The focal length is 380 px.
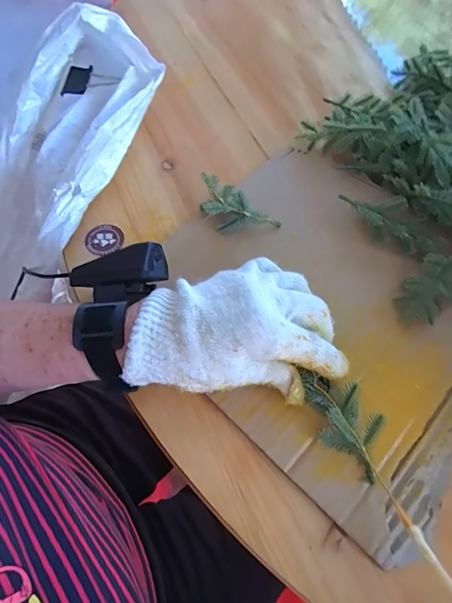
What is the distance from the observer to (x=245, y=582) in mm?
409

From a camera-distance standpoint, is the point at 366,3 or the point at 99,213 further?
the point at 366,3

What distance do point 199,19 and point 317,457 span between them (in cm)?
56.5

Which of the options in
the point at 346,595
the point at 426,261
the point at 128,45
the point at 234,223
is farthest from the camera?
the point at 128,45

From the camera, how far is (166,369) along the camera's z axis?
0.231 metres

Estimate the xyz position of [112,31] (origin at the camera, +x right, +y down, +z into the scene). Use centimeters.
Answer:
(-11.4, -27.1, 37.7)

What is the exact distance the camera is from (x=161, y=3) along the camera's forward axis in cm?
52.2

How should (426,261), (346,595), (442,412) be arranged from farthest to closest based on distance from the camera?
1. (426,261)
2. (442,412)
3. (346,595)

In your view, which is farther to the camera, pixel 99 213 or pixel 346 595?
pixel 99 213

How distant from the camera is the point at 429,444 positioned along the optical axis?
26.1 cm

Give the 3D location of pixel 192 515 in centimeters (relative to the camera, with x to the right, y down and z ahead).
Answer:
(-4.0, 25.4, 44.4)

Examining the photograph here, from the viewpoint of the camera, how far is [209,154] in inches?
16.00

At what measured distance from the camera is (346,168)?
1.212ft

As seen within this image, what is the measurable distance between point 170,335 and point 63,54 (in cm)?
34.1

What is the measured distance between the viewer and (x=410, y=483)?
9.84 inches

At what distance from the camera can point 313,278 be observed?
1.041 feet

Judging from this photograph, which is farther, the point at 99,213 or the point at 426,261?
the point at 99,213

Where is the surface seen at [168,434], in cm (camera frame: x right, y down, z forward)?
(-4.1, 9.4, 26.8)

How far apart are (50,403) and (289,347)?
1.163 ft

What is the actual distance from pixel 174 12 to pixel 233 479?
584 mm

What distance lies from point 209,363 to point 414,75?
43.1cm

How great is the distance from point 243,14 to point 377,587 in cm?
68.2

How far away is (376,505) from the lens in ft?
0.803
